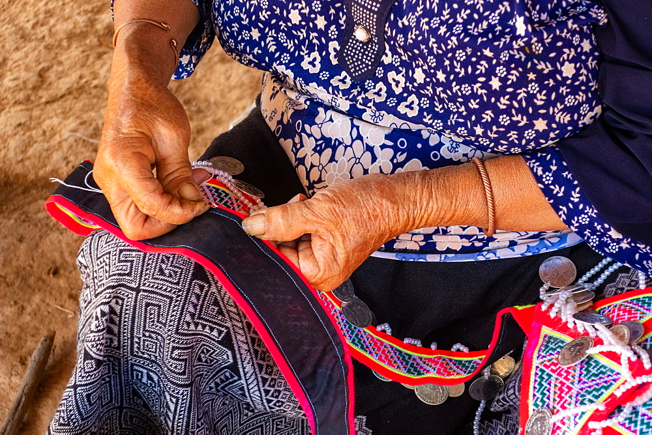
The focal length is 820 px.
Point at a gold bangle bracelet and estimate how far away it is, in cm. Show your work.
Pixel: (487, 196)
Edges: (476, 157), (493, 234)
Span in the image = √((493 − 476)² + (234 − 157)²) = 79 px
True span ≈ 6.0 cm
Distance from the camera = focal length × true span / span in the image = 820 × 6.0 / 79 = 62.3 cm
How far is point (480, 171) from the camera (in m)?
0.62
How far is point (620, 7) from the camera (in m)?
0.55
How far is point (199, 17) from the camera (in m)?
0.74
